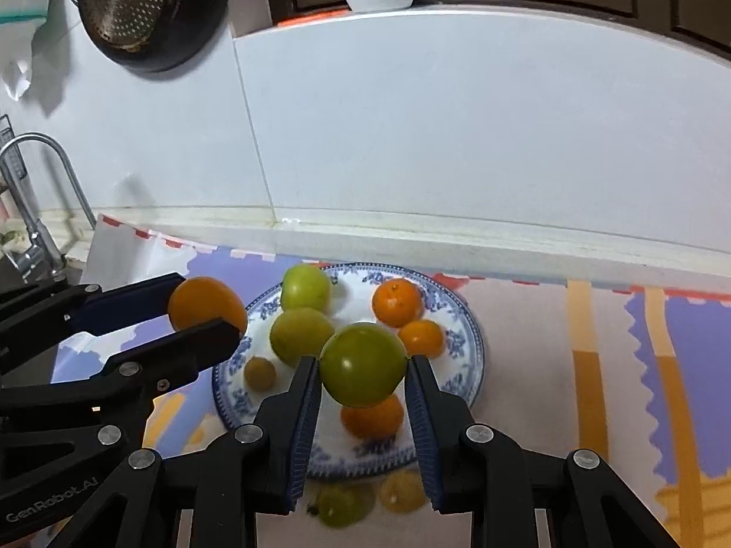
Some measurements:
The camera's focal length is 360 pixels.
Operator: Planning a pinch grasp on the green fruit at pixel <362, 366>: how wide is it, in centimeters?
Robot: 2.5cm.
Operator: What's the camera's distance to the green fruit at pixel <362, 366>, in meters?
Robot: 0.105m.
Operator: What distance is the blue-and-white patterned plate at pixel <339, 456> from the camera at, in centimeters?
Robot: 21.4cm.
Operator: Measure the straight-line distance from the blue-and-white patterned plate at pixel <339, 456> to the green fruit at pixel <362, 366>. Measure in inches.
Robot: 5.7in.
